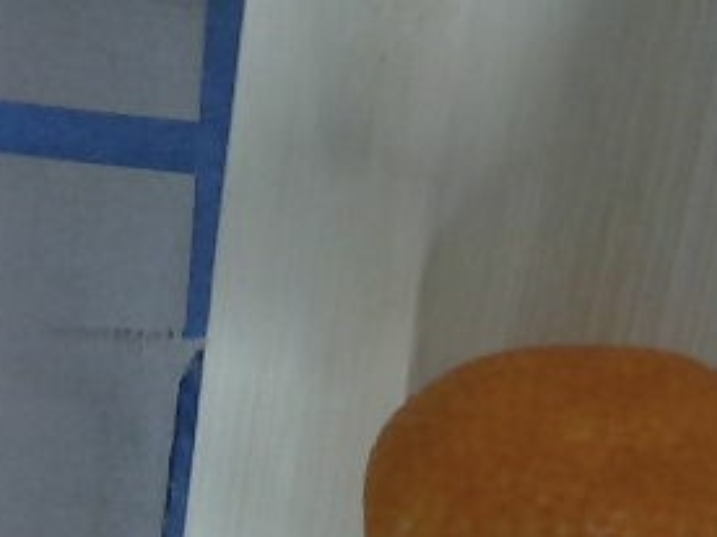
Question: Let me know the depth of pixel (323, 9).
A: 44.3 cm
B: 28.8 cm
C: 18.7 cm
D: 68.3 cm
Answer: C

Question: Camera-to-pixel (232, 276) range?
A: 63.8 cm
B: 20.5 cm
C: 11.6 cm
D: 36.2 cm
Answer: B

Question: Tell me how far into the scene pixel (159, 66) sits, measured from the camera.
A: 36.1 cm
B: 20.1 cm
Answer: B

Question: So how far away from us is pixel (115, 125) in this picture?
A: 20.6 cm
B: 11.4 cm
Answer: A

